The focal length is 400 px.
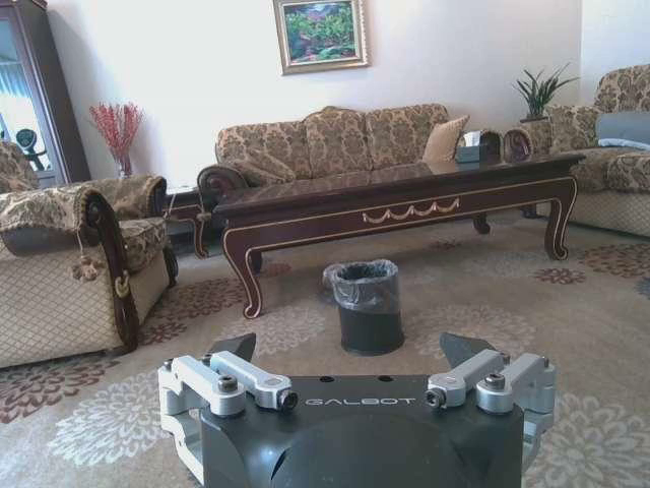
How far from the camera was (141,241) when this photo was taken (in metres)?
1.75

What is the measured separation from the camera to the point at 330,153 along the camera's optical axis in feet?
11.32

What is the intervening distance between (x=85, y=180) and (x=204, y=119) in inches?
43.59

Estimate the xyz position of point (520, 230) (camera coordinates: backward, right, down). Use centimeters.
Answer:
(-262.9, 127.5, -12.7)

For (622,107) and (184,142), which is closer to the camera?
(622,107)

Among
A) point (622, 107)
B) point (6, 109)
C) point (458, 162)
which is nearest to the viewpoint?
point (458, 162)

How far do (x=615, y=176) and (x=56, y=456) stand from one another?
2.64 metres

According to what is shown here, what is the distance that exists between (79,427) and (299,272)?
4.532ft

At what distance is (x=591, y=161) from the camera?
2.22m

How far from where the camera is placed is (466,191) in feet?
5.96

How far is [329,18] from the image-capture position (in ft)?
11.49

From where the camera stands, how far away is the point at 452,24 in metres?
3.69

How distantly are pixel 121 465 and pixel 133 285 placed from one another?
0.89 meters

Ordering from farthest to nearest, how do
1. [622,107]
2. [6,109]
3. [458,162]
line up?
[6,109] > [622,107] > [458,162]

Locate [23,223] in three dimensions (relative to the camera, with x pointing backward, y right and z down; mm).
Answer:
(-1249, -956, -83)

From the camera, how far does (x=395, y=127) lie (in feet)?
11.44

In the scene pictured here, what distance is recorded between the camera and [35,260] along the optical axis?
4.681 ft

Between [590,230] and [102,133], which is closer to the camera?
[590,230]

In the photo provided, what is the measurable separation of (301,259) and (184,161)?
170.8 cm

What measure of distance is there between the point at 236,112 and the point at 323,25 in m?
1.08

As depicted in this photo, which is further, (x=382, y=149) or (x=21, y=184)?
(x=382, y=149)

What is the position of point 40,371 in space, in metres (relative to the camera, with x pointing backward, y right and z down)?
(-1.531, -1.110, 0.472)

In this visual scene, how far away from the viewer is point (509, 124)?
3934 millimetres
